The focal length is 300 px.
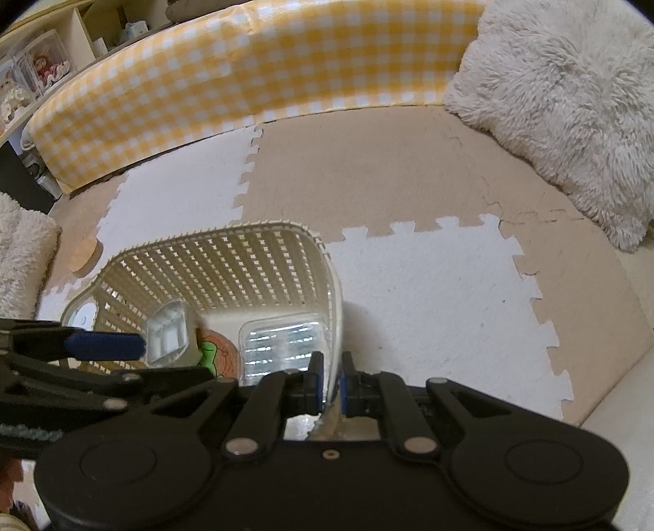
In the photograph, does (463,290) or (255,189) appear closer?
(463,290)

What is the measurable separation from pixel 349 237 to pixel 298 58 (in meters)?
0.30

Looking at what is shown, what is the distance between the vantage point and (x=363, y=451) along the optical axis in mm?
54

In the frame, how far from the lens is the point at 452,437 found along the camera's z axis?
0.198 feet

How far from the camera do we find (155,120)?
41.0cm

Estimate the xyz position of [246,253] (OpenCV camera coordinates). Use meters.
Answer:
(-0.059, -0.020, 0.199)

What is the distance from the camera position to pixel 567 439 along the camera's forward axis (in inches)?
1.79

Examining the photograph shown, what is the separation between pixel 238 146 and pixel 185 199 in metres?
0.13

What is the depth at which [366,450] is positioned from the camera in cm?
5.5

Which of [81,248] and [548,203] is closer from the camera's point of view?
[548,203]

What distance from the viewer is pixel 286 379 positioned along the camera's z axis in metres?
0.09

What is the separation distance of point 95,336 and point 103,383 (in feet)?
0.31

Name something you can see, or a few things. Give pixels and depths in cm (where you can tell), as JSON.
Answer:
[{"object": "yellow checked cushion", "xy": [245, 82], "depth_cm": 37.9}, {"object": "fluffy pillow", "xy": [572, 102]}]

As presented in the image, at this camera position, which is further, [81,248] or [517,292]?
[81,248]

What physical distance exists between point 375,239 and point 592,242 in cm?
24.9

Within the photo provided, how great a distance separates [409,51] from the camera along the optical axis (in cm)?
34.9

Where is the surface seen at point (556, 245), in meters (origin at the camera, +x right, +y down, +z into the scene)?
(0.228, -0.039, 0.249)

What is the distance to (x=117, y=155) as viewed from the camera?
0.45 m
